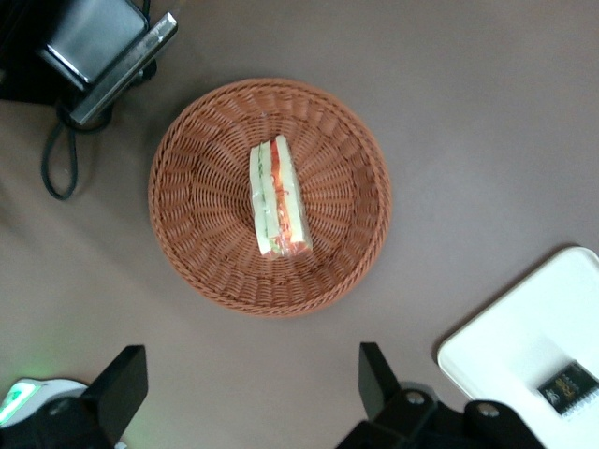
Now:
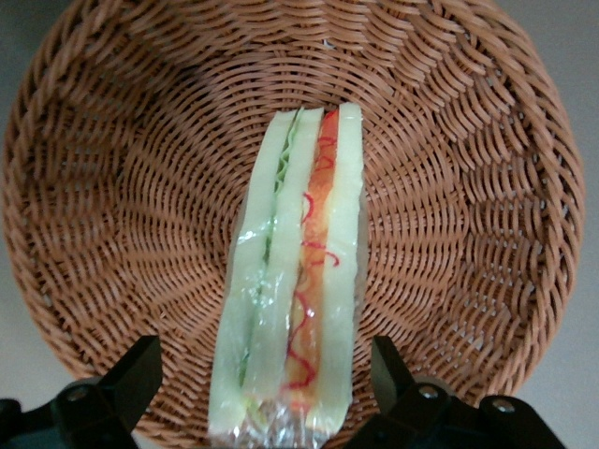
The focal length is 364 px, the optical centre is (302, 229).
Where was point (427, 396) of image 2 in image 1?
on the gripper
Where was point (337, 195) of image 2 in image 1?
[282, 172]
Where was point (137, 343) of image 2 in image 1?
on the gripper
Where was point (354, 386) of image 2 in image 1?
[326, 258]
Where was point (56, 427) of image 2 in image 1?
on the gripper
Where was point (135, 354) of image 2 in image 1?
on the gripper
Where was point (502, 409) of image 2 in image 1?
on the gripper
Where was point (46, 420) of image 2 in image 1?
on the gripper
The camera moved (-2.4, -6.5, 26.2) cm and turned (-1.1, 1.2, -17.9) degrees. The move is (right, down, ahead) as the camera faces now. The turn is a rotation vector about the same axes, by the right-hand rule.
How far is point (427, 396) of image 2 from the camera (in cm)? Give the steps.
Same point in image 1: it moves with the camera, so can't triangulate
Estimated depth ≈ 10.4 cm
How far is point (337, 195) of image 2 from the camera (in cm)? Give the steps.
Same point in image 1: (282, 172)
Lens distortion: small
Corrected for the turn = (282, 172) rotated by (1.1, -1.2, 17.9) degrees = (294, 160)
Parallax in x = 294 − 337 = -43 px
Pixels from centre = 294 − 302 = -8 px
Depth = (focal length × move right − pixels from centre × move ahead) / parallax = (364 × (-2.4) − (-8) × 26.2) / (-43) = (-873.6 − (-209.6)) / (-43) = -664 / (-43) = 15.4 cm
